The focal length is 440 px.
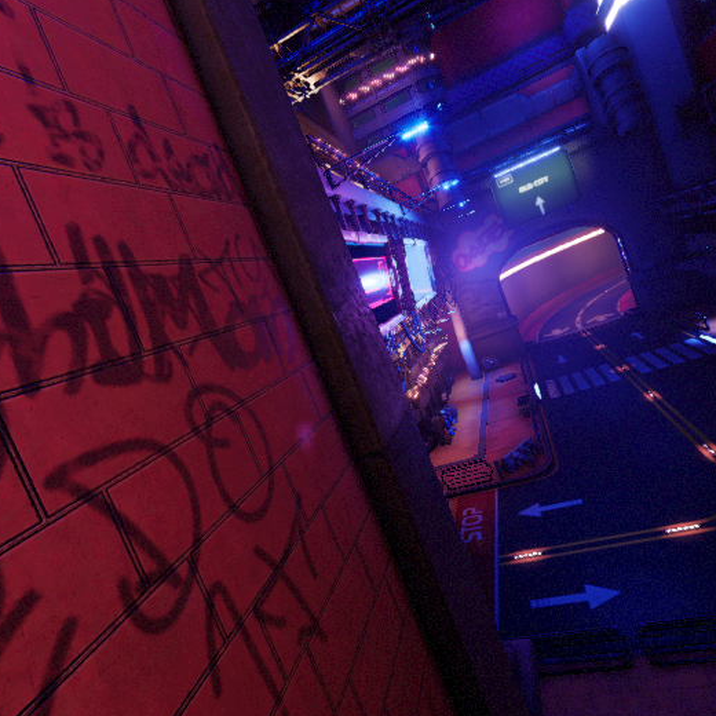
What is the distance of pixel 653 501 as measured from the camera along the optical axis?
17.8 m

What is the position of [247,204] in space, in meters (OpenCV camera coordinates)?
(-0.97, -1.37, 3.87)

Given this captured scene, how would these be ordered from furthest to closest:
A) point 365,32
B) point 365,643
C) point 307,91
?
point 307,91
point 365,32
point 365,643

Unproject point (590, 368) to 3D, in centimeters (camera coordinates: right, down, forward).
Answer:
(1913, 75, 3554)

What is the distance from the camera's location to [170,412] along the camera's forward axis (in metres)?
2.42

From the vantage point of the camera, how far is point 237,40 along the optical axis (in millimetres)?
3999

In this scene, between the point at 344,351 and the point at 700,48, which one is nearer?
the point at 344,351

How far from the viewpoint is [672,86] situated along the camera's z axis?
116 feet

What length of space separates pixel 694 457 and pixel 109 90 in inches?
958

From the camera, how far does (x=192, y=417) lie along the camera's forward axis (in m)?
2.55

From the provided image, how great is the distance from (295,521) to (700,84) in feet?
160

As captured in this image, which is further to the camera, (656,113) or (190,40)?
(656,113)

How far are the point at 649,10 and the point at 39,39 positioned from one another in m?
50.1

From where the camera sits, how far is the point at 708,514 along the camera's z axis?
52.7 ft

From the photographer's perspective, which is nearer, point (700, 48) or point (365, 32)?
point (365, 32)

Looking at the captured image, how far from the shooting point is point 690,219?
36.5 meters

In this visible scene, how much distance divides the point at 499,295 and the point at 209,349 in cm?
4640

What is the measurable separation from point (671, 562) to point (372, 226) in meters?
15.9

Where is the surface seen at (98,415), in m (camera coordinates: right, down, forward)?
(-1.16, 0.25, 2.05)

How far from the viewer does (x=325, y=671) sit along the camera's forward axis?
116 inches

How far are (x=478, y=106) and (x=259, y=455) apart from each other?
1994 inches

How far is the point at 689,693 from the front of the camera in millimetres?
10861

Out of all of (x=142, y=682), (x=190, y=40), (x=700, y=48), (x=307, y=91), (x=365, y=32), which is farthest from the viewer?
(x=700, y=48)
